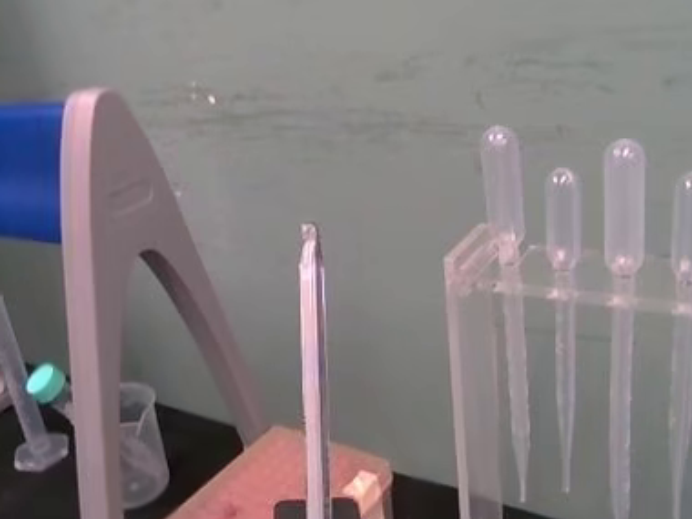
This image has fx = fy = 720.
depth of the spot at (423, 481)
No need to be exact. 46 cm
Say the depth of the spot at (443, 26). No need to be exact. 62 cm
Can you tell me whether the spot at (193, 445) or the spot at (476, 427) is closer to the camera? the spot at (476, 427)
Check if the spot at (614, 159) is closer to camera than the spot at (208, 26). yes
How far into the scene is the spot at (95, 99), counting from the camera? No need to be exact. 32 cm
